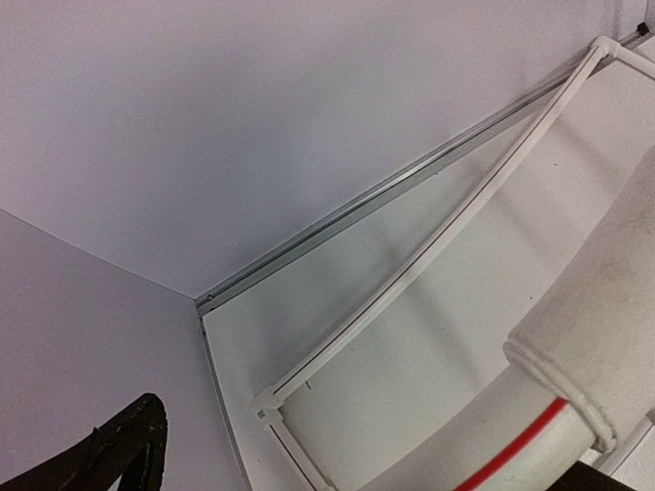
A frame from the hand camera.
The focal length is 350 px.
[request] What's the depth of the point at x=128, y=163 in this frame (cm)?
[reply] 37.4 cm
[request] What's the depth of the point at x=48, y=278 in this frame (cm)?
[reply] 36.2 cm
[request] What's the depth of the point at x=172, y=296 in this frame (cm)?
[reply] 59.3 cm
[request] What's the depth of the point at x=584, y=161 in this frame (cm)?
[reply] 41.1 cm
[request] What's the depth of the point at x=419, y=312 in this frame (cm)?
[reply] 44.7 cm
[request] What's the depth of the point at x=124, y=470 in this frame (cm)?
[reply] 6.8 cm
